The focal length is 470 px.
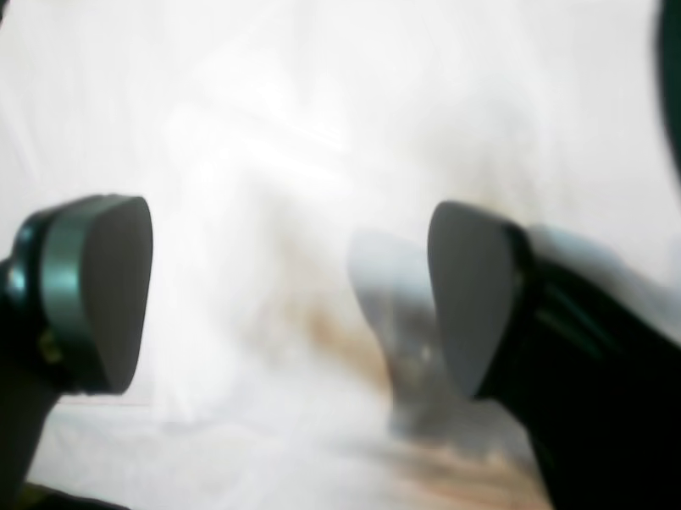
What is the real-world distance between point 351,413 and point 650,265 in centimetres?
13.4

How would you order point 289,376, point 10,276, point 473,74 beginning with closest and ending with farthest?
point 10,276
point 473,74
point 289,376

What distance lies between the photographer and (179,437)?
29.7cm

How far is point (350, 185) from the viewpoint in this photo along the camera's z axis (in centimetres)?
20.0

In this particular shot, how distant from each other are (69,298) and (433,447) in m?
0.18

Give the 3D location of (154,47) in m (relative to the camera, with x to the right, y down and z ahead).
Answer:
(-0.099, -0.110, 0.239)

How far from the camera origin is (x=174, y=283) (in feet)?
0.88

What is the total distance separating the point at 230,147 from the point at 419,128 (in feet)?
0.31

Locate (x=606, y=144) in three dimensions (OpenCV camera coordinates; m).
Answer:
(0.081, -0.034, 0.155)

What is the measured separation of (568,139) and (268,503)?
0.24 meters

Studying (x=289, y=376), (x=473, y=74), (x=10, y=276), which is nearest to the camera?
(x=10, y=276)

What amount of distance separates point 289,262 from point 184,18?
0.13 meters

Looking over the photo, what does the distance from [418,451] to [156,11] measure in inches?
9.89

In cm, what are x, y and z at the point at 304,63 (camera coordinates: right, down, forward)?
(-1.6, -8.2, 19.9)

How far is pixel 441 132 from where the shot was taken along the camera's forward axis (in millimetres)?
178

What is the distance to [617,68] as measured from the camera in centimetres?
15.0

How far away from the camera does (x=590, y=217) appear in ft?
0.53

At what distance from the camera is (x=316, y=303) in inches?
8.63

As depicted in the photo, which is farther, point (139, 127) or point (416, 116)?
point (139, 127)

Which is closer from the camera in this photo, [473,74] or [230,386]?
[473,74]

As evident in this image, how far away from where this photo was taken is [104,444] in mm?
354

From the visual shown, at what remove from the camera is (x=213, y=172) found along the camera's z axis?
235 mm

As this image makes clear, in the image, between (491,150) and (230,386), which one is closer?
(491,150)
